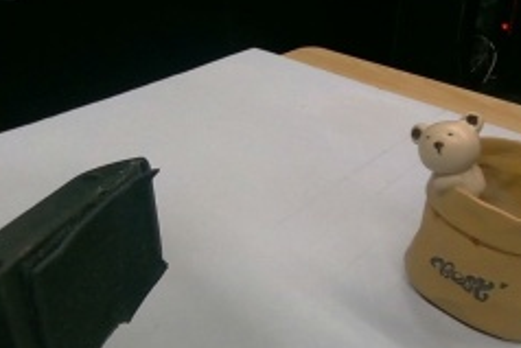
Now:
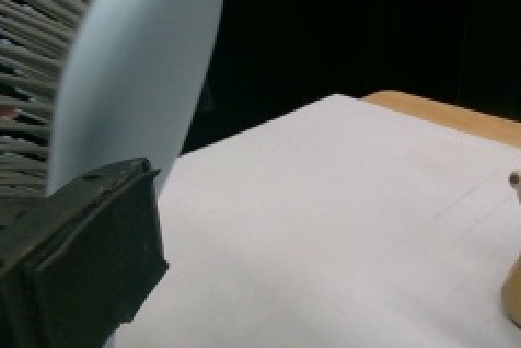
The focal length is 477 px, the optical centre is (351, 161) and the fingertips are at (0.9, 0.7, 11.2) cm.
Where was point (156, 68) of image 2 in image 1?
out of view
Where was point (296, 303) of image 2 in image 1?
[180, 274]
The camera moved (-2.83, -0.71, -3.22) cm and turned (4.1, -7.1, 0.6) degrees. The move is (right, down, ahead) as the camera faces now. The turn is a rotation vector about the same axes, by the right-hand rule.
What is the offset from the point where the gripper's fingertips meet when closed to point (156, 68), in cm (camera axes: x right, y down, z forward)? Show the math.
Match in image 1: out of view, so can't triangulate
Depth ≈ 9.4 cm
Right of the camera = (x - centre x) * depth / focal length = (156 - 351) * 9.4 / 477 = -3.8 cm
Down from the camera = (y - centre y) * depth / focal length = (68 - 161) * 9.4 / 477 = -1.8 cm
From the fingertips = (right, down, depth) - fingertips = (-3.8, -1.8, 9.4) - (0.9, 0.7, 11.2) = (-4.7, -2.5, -1.8) cm
If I closed now, would that point be between the fingertips? no
